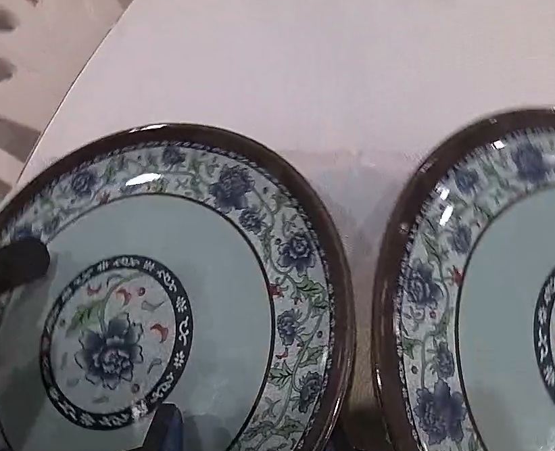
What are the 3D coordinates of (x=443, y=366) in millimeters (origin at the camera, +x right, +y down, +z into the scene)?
(50, 39, 111)

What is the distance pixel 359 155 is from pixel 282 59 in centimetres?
9.5

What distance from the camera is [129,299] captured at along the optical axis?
0.143 meters

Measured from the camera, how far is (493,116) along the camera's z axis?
5.55 inches

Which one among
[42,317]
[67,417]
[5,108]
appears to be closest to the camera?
[67,417]

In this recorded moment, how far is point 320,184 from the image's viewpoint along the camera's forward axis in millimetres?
162

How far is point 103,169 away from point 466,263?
0.483ft

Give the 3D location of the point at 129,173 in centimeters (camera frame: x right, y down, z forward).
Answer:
(-6.1, -2.4, 16.7)

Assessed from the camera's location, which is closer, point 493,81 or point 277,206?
point 277,206

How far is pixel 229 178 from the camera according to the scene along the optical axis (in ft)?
0.498

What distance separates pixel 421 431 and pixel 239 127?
0.518ft

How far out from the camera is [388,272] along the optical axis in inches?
4.67

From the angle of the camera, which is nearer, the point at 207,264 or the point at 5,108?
the point at 207,264

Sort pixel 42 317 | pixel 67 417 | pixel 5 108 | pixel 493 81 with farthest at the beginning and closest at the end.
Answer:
pixel 5 108 → pixel 493 81 → pixel 42 317 → pixel 67 417

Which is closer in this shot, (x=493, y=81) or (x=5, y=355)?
(x=5, y=355)

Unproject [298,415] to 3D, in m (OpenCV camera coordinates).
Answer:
(0.006, 0.052, 0.106)

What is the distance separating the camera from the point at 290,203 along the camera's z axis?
0.452ft

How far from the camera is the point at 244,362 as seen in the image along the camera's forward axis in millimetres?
123

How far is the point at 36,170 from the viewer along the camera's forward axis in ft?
0.747

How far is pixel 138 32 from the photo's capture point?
0.305 metres

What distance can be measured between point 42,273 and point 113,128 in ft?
0.360

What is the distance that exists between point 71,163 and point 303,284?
0.389 ft

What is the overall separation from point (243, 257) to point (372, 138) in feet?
0.277
